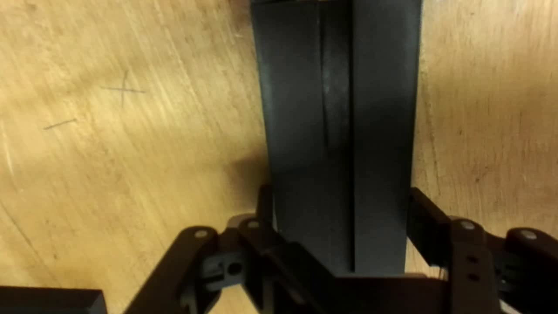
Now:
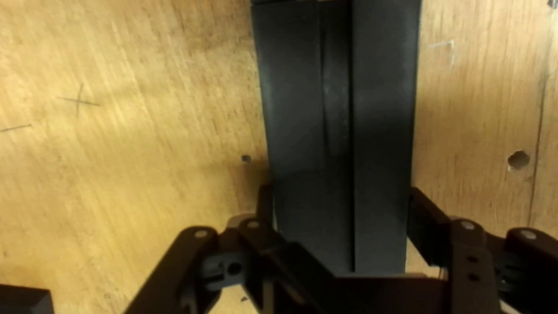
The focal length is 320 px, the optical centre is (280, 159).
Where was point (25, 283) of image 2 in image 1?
[77, 285]
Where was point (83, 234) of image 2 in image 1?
[133, 229]
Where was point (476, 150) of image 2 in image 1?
[543, 104]
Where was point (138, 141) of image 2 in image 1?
[187, 127]
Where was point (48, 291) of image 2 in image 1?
[100, 291]
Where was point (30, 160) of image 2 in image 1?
[76, 156]
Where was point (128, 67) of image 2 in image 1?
[173, 49]
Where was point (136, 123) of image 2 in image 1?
[183, 108]
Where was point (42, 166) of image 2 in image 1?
[89, 162]
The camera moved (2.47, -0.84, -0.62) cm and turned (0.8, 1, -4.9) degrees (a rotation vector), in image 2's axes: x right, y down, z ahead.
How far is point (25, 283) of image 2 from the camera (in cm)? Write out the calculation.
Match in image 1: (77, 285)
Lens distortion: small
Corrected for the turn = (77, 285) rotated by (-0.8, -1, 4.9) degrees = (58, 273)
Disparity in x = 58 - 25 = 33 px
Pixels from centre = 58 - 280 = -222 px
Depth = (focal length * move right - pixels from centre * move ahead) / disparity = (320 * 2.47 - (-222) * (-0.62)) / 33 = (790.4 - 137.64) / 33 = 652.76 / 33 = 19.8 cm
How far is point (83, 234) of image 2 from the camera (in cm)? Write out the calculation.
Match in image 1: (133, 229)
Lens distortion: small
Corrected for the turn = (133, 229) rotated by (-0.8, -1, 4.9) degrees = (120, 221)
Disparity in x = 120 - 83 = 37 px
Pixels from centre = 120 - 280 = -160 px
Depth = (focal length * move right - pixels from centre * move ahead) / disparity = (320 * 2.47 - (-160) * (-0.62)) / 37 = (790.4 - 99.2) / 37 = 691.2 / 37 = 18.7 cm
